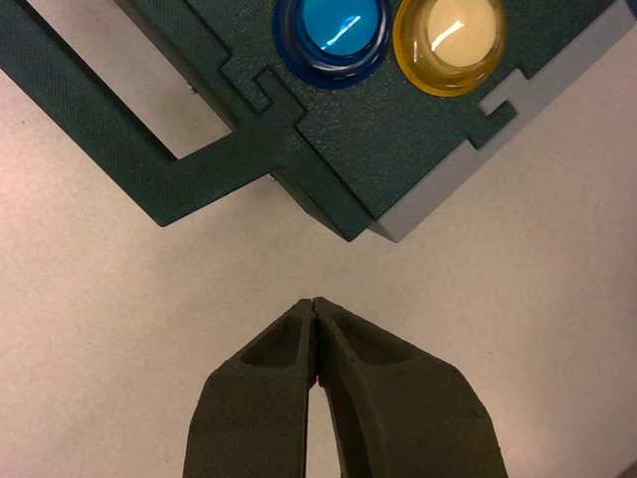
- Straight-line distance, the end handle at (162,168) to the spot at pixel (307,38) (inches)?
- 2.1 in.
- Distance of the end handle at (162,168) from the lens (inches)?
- 4.7 in.
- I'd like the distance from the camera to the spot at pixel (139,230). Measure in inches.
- 7.9 in.
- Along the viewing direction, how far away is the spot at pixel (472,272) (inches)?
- 9.5 in.
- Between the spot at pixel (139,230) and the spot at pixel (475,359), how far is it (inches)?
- 7.7 in.
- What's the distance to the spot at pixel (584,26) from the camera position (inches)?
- 5.3 in.
